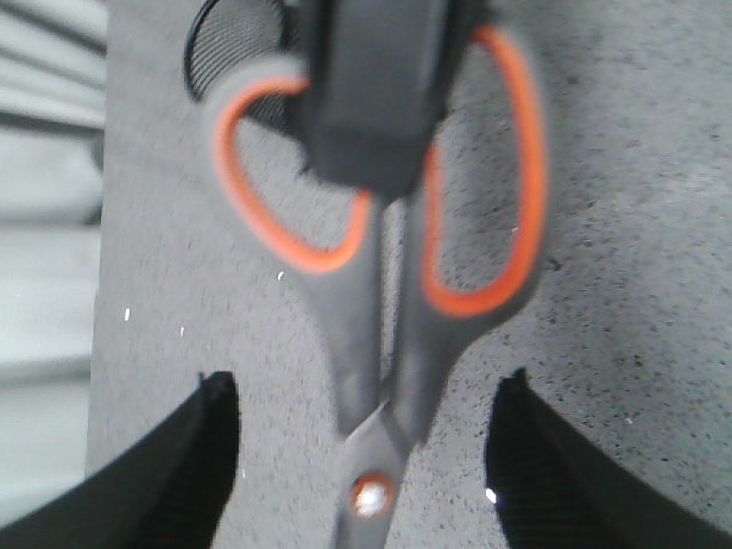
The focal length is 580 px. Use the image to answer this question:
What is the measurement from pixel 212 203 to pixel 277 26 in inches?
6.21

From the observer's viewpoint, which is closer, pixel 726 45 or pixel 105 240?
pixel 726 45

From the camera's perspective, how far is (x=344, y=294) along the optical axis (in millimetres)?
142

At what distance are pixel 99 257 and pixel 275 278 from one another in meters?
0.225

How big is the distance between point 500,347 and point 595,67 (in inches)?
6.54

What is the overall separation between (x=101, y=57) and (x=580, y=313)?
0.531m

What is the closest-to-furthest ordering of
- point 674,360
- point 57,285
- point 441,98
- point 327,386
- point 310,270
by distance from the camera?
point 441,98, point 310,270, point 674,360, point 327,386, point 57,285

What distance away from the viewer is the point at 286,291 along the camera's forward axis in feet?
1.421

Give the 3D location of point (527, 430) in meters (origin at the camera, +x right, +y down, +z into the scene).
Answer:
(0.025, 0.024, 0.092)

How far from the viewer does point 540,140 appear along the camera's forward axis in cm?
13.9

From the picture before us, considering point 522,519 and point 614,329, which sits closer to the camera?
point 522,519

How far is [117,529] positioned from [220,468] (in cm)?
1.6

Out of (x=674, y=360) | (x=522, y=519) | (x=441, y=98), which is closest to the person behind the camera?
(x=522, y=519)

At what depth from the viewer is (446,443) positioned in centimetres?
35.0

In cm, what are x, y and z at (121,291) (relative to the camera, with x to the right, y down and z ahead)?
(-22.3, 1.5, 53.9)

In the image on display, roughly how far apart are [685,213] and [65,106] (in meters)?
0.546

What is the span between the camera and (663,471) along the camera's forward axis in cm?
28.9

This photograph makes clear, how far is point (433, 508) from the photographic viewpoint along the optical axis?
0.353 metres

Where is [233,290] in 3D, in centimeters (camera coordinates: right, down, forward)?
(-10.4, 1.3, 46.3)

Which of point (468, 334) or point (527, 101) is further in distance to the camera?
point (468, 334)

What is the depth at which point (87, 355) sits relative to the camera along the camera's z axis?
55.8 cm

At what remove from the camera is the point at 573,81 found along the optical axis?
0.331 m

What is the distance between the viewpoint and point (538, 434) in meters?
0.090
